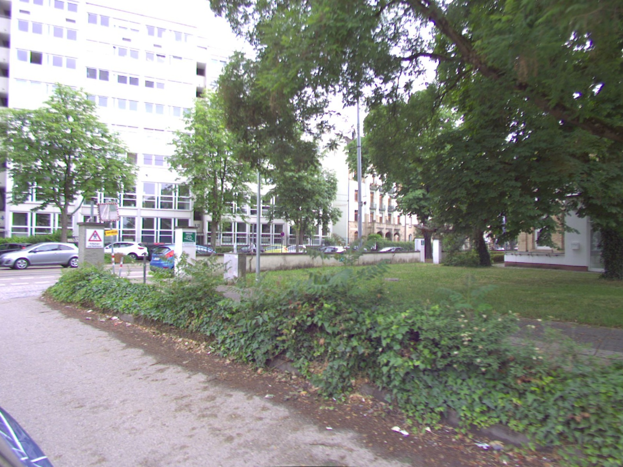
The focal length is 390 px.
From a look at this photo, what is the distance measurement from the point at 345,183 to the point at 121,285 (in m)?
58.9

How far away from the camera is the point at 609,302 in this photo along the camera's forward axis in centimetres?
737

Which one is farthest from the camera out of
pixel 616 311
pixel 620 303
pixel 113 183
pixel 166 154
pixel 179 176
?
pixel 166 154

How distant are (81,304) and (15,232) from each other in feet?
127

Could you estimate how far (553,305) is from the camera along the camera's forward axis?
7232mm

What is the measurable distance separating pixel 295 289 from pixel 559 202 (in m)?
7.36

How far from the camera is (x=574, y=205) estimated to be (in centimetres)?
1118

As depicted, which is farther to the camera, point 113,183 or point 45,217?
point 45,217

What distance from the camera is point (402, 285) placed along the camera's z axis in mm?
10776

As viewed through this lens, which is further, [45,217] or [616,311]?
[45,217]

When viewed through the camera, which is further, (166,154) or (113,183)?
(166,154)

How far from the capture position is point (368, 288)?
10.2m

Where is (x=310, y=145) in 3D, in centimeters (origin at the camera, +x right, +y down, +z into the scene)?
(-2, -151, 685)

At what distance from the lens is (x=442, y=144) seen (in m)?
11.8

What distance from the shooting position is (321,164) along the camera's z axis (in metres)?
7.04

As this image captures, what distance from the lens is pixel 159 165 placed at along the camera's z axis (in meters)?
47.1

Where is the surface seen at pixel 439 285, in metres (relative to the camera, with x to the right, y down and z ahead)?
(3.52, 1.40, 10.69)

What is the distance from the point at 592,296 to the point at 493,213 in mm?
3375

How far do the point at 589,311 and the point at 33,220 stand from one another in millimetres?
43516

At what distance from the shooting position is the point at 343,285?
438 inches

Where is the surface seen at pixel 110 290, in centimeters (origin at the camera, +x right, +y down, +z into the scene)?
(-410, 113, 798)

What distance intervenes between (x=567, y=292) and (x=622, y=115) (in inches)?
161

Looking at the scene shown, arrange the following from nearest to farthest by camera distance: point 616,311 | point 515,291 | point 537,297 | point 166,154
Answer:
point 616,311
point 537,297
point 515,291
point 166,154
